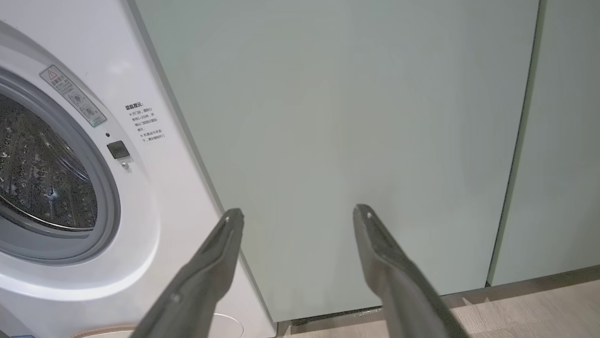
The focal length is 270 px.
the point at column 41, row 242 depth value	44.8 centimetres
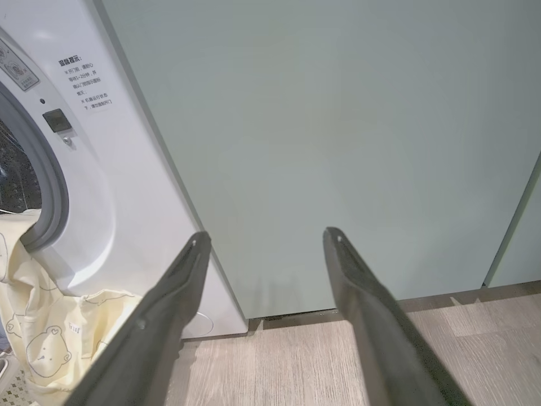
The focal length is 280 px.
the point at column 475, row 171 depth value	32.1 centimetres
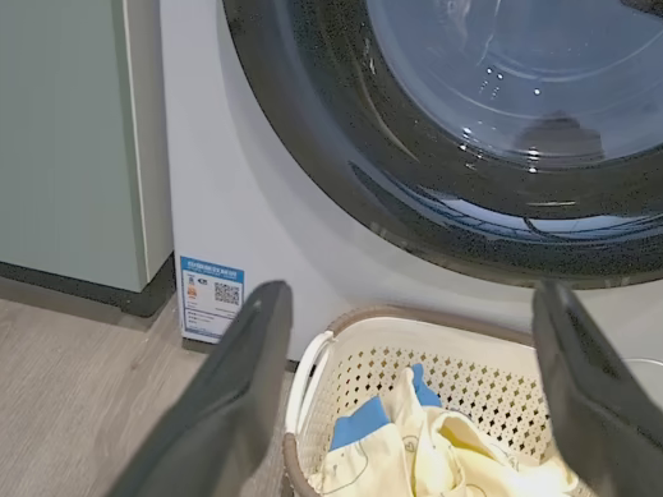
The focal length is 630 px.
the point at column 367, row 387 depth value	62.1 centimetres
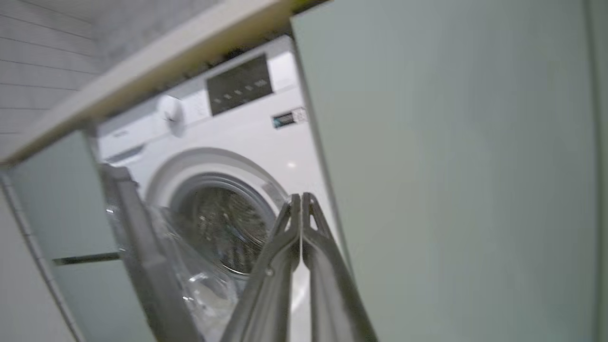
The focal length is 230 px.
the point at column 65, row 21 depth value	146.2 centimetres
